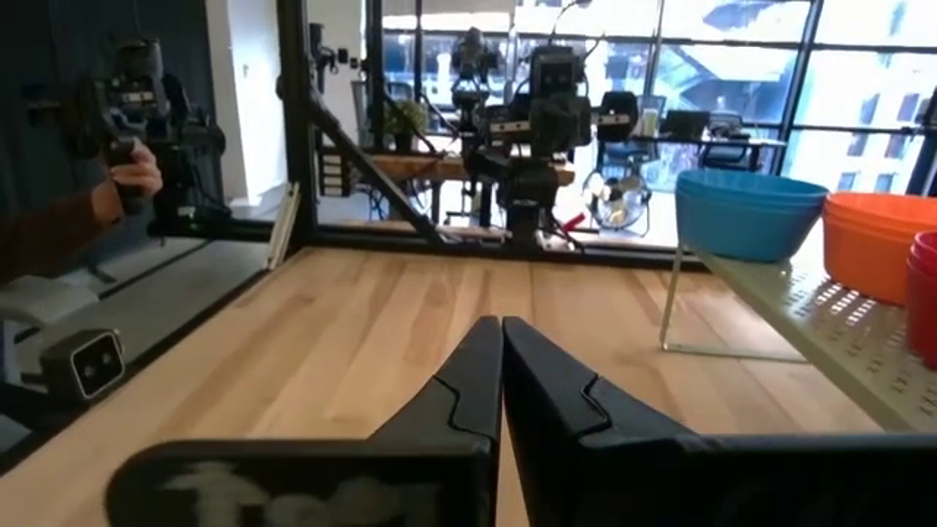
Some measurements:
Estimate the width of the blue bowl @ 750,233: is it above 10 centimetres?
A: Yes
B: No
B: No

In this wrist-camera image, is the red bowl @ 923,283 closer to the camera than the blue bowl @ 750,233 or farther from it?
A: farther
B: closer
B: closer

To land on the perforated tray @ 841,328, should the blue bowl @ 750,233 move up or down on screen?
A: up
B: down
B: down

